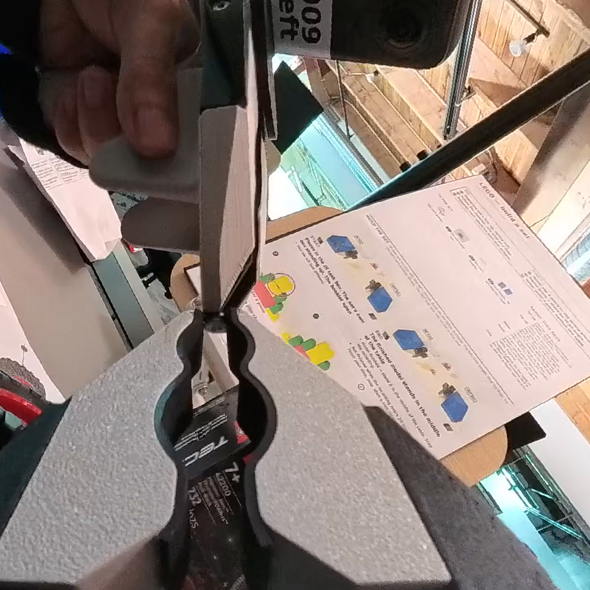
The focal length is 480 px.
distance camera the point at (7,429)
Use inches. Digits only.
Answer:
4
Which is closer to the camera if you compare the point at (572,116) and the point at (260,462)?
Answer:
point at (260,462)
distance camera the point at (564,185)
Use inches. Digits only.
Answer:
152
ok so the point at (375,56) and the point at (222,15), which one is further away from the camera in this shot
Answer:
point at (375,56)
